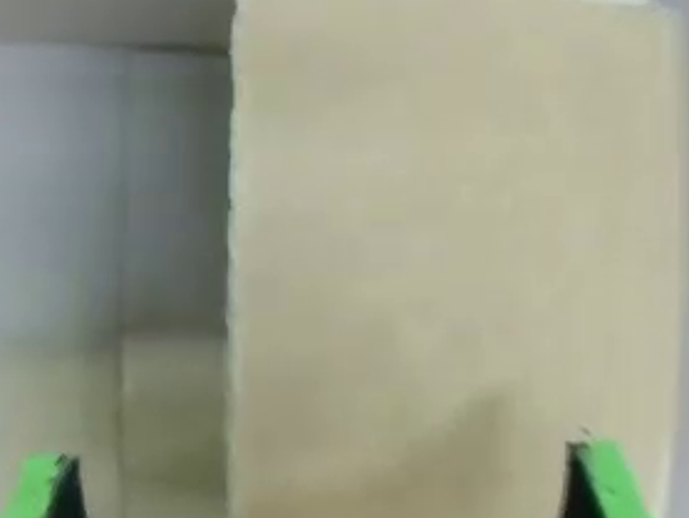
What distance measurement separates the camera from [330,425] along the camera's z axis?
0.155 meters

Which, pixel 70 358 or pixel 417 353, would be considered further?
pixel 70 358

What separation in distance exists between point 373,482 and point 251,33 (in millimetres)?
83

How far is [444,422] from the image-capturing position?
171 mm

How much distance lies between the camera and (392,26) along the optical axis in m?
0.158

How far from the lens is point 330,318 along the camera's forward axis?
0.154 m

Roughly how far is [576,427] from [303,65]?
0.102m

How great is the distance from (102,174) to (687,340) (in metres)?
0.233

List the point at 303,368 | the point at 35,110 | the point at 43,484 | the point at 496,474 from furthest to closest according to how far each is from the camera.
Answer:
1. the point at 35,110
2. the point at 496,474
3. the point at 303,368
4. the point at 43,484

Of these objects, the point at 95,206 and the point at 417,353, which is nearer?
the point at 417,353

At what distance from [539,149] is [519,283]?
28mm

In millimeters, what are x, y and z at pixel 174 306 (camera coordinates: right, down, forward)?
(-53, 15, 278)

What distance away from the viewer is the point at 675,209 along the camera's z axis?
21.0cm

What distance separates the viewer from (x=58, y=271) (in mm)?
267

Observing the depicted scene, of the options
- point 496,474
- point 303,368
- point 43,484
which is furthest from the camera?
point 496,474

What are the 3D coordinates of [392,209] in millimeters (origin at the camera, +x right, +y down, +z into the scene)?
(9, -9, 160)

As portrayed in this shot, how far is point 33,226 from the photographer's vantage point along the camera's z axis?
264 millimetres

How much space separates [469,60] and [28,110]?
6.03 inches

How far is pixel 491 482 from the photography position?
7.06 inches

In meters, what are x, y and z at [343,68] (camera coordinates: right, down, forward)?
(0.000, -0.033, 0.152)

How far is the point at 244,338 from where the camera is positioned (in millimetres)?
145

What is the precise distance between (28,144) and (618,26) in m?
0.175

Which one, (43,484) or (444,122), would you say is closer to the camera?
(43,484)
